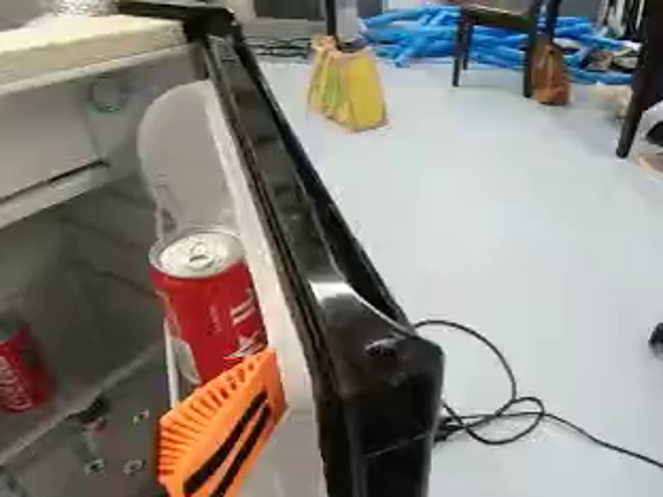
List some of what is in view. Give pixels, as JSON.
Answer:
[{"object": "open door", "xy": [381, 440]}]

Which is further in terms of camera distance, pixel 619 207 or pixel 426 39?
pixel 426 39

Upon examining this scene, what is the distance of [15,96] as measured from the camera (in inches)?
20.90

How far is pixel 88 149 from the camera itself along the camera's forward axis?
0.600 metres

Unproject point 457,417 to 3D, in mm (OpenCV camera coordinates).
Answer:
(274, 375, 1080)

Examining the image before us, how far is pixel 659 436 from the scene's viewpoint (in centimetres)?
96.7

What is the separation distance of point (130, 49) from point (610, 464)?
41.54 inches

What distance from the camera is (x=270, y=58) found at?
3317 millimetres

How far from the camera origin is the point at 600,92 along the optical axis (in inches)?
111.88

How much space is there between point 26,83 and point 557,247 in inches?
59.02

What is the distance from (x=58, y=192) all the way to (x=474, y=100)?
2.548m

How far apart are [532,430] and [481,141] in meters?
1.601

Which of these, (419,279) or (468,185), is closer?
(419,279)

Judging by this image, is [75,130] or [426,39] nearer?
[75,130]

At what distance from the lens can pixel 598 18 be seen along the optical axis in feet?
12.025

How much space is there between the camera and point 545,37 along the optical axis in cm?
274.5

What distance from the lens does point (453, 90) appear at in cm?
292.3

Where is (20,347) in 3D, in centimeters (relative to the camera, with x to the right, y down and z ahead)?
(-31.5, 10.7, 64.9)
